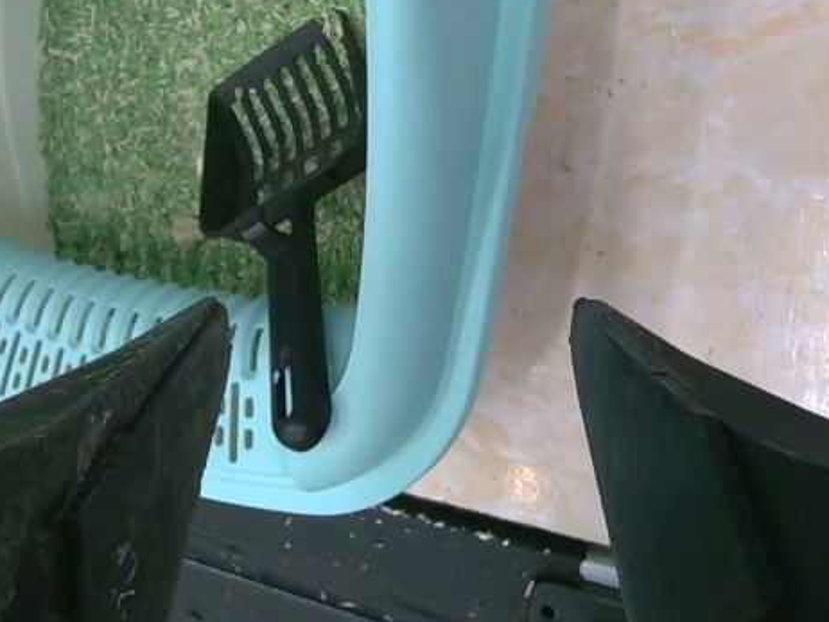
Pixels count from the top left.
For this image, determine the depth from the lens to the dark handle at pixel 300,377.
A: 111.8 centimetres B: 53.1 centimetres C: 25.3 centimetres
C: 25.3 centimetres
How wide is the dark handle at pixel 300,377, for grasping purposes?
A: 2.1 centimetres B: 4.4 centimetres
A: 2.1 centimetres
